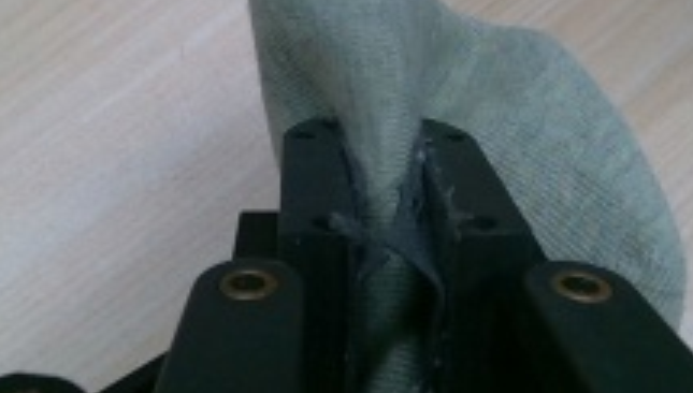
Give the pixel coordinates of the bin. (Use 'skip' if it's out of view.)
skip
depth of the grey-green sock at (530,107)
Use centimetres. (Use 'skip' if it's out of view.)
Roughly 13.2 cm.
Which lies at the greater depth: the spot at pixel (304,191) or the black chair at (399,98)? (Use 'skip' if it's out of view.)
skip
